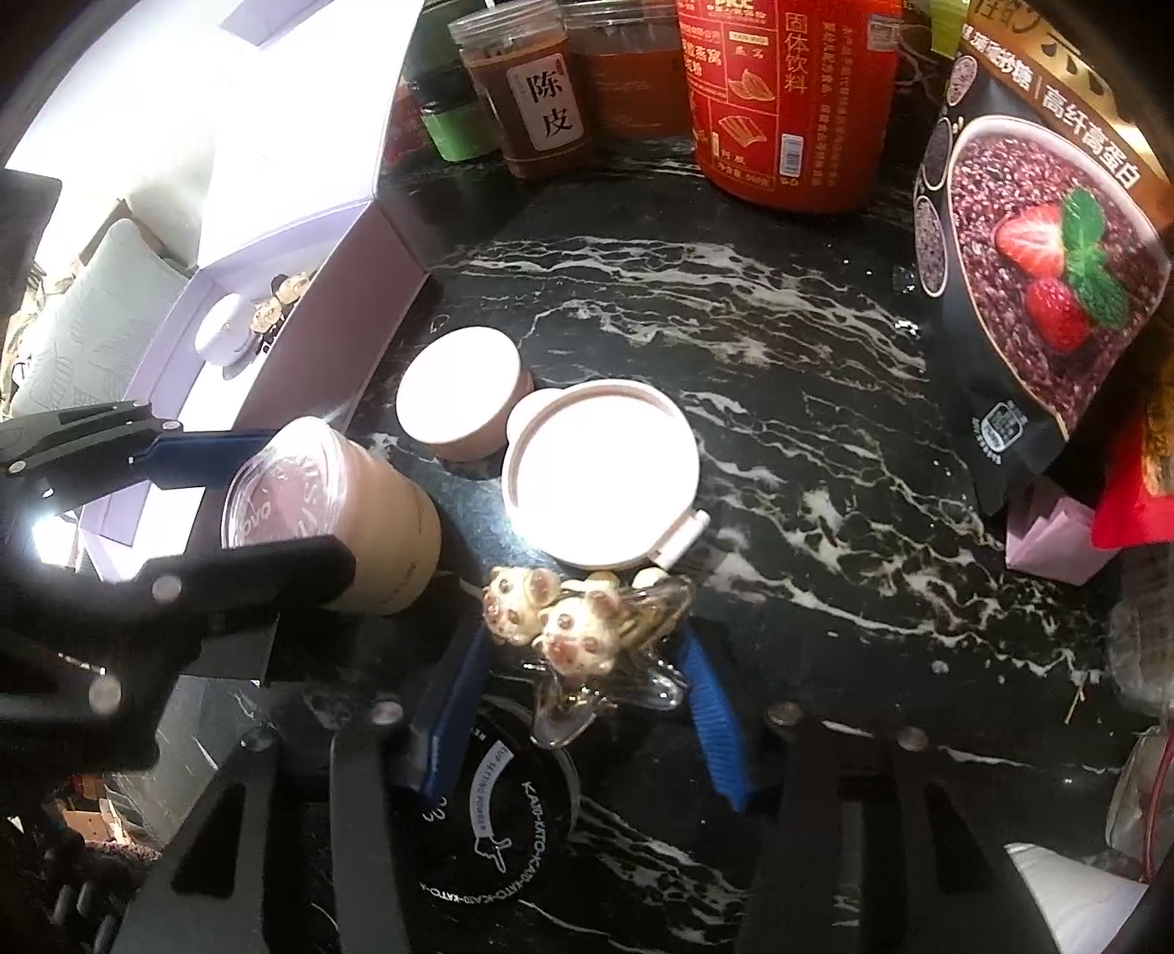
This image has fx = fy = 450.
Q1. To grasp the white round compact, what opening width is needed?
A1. 5.8 cm

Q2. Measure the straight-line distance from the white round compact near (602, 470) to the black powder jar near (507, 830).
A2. 10.5 cm

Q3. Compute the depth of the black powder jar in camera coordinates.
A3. 9.4 cm

